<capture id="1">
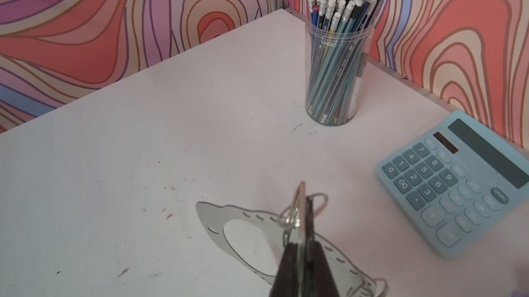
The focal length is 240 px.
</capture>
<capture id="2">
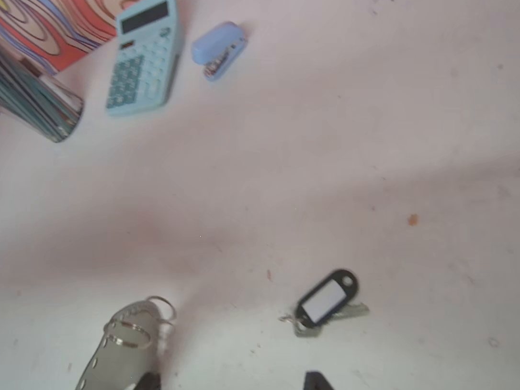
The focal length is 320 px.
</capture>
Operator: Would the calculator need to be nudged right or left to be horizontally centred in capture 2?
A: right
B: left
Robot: A
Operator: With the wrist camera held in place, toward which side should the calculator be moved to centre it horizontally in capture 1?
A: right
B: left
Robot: B
